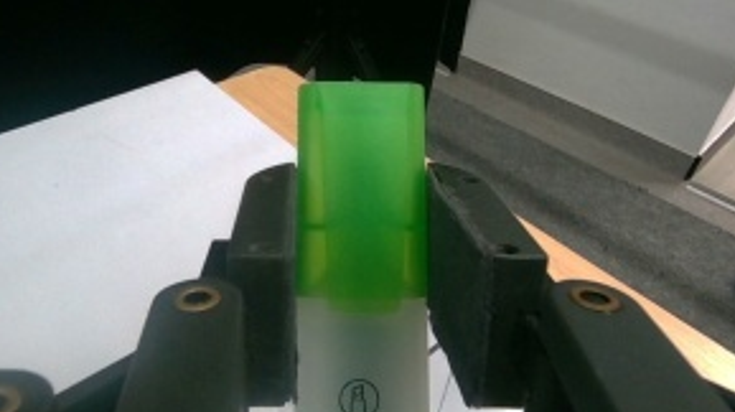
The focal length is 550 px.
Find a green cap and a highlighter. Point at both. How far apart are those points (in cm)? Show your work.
Green cap: at (359, 118), depth ≈ 9.6 cm
Highlighter: at (385, 309), depth ≈ 9.0 cm
Gap in the image plane ≈ 3.2 cm
Depth gap = 9.6 - 9.0 = 0.6 cm
Distance = √(gap in the image plane² + depth gap²) = √(3.2² + 0.6²) = 3.3 cm
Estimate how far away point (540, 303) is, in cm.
7.3
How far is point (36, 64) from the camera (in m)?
0.914
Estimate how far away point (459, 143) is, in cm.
160.6
